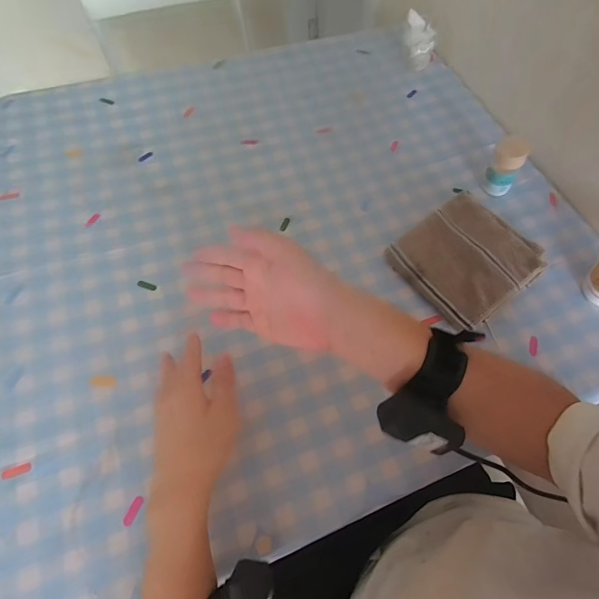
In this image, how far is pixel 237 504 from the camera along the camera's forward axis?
40.2cm

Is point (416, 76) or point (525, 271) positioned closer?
point (525, 271)

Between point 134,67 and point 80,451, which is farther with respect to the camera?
point 134,67

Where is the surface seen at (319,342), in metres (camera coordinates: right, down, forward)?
(0.019, 0.036, 0.317)

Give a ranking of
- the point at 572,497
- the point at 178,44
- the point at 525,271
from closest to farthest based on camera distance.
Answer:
1. the point at 572,497
2. the point at 525,271
3. the point at 178,44

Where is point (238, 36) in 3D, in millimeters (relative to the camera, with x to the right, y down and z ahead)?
(-173, -788, 1193)

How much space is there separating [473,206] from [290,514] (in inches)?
18.99

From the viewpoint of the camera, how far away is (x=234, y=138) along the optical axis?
697 millimetres

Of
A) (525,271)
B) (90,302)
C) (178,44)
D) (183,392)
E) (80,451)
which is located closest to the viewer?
(183,392)

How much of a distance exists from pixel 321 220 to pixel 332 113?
9.51 inches

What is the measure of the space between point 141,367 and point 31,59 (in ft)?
5.940

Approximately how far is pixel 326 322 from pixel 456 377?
4.62 inches

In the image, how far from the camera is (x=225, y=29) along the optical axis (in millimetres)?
1173

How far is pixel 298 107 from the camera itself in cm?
73.3

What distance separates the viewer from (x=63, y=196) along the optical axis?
24.84 inches

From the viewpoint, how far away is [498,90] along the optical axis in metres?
0.733

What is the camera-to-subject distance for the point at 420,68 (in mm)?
741

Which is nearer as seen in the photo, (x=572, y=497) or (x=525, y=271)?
(x=572, y=497)

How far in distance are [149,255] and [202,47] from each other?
923 mm

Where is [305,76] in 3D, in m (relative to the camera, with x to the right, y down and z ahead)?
(0.017, -0.427, 0.745)

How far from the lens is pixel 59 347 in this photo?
1.648 feet

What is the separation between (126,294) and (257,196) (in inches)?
9.64

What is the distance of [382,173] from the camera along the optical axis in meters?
0.635
